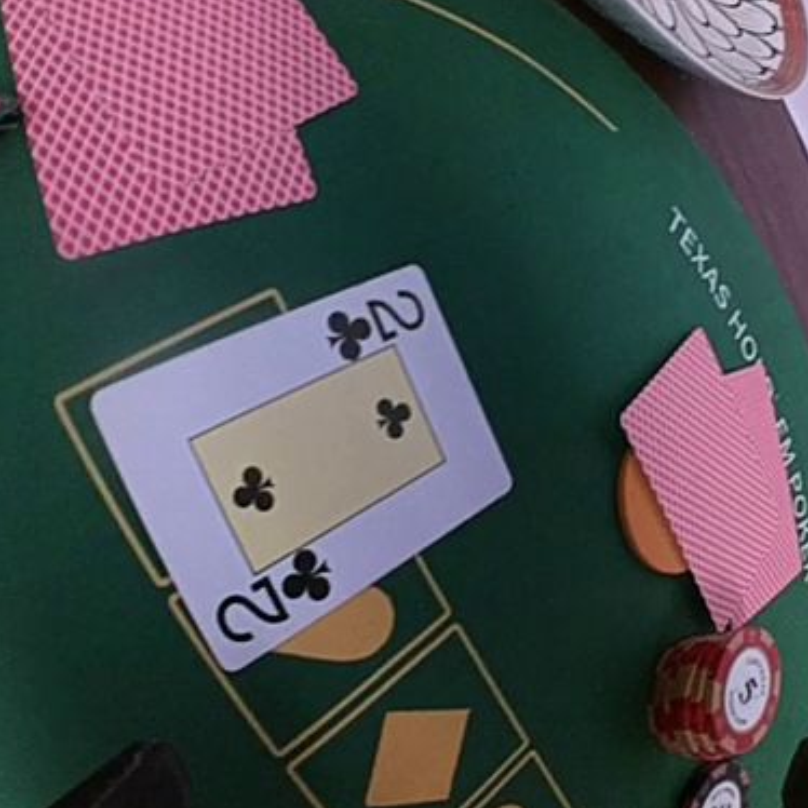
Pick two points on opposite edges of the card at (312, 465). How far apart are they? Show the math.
Physical size ≈ 6.3 cm
Opposite edges: (251, 329), (367, 587)
Size in the image = √((367 − 251)² + (587 − 329)²) = 283 px
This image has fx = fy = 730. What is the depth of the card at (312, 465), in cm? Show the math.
Distance = focal length × physical size ÷ size in the image = 730 × 6.3 ÷ 283 = 16.3 cm
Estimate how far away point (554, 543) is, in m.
0.197
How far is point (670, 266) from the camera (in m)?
0.250
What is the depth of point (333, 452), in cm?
16.1
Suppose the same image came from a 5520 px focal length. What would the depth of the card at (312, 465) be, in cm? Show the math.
Distance = focal length × physical size ÷ size in the image = 5520 × 6.3 ÷ 283 = 122.9 cm
